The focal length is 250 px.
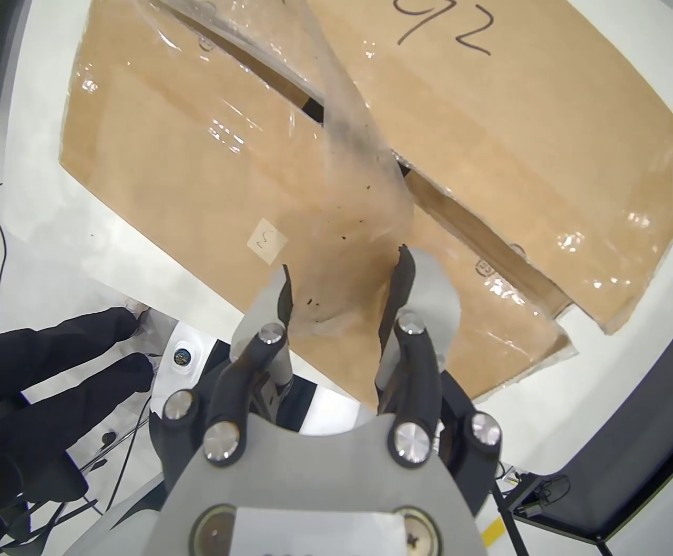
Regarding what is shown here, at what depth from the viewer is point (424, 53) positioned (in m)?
0.103

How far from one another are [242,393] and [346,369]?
0.106 meters

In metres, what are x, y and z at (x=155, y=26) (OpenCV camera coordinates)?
(-0.080, -0.118, 0.113)

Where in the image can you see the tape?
(358, 200)

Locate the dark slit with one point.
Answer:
(312,108)

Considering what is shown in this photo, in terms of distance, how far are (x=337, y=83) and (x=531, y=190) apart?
0.099 meters

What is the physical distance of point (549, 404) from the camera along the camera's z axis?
0.313 meters

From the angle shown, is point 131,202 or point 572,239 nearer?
point 572,239

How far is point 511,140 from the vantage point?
0.104 m

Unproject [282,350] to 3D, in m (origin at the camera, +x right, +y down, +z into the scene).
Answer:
(-0.014, 0.028, 0.087)

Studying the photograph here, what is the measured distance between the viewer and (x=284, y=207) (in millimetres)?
129

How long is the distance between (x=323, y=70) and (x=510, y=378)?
7.19 inches

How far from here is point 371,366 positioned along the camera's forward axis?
6.32 inches

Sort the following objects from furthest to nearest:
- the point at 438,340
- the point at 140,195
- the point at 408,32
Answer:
the point at 140,195, the point at 408,32, the point at 438,340

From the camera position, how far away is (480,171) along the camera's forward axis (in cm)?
10.8

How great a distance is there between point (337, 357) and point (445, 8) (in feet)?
0.621

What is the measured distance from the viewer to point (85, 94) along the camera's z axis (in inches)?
5.34

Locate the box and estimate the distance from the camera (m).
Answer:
(211, 174), 0.133 m

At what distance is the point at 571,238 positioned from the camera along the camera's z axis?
0.106 meters
